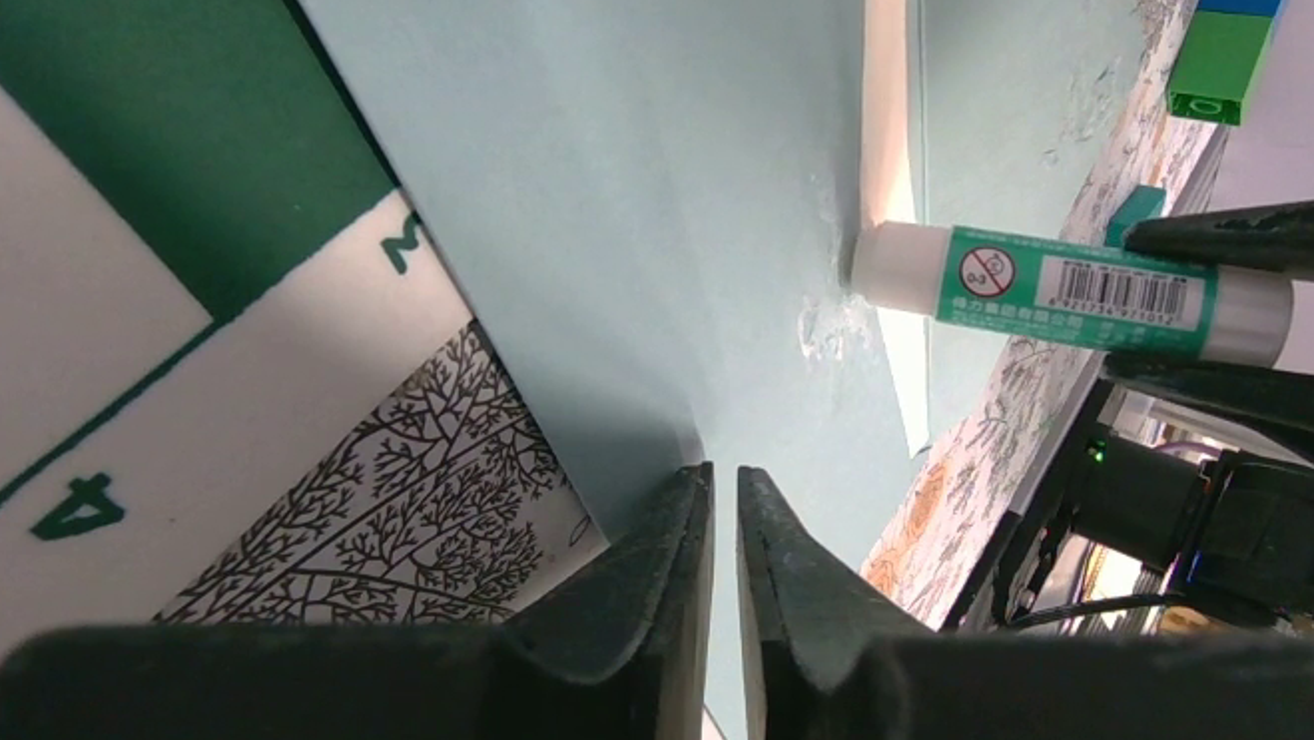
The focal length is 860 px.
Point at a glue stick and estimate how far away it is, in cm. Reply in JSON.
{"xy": [1079, 296], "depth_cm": 15.7}
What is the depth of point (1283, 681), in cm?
3.2
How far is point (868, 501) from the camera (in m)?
0.23
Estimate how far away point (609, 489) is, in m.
0.13
